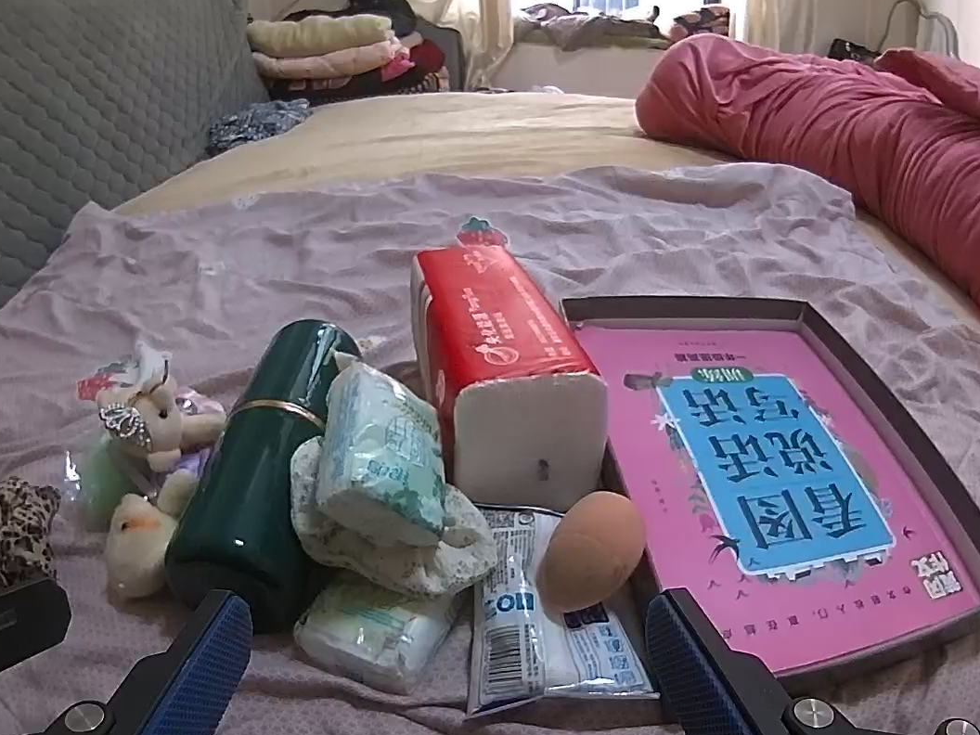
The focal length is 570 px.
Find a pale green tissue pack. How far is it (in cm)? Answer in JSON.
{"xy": [381, 477], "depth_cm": 21.6}
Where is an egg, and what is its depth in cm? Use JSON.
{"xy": [593, 552], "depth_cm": 22.8}
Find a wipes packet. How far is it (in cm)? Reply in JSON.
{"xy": [532, 653], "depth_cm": 21.7}
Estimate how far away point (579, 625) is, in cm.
23.4
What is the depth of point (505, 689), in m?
0.213
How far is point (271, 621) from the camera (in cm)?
24.4
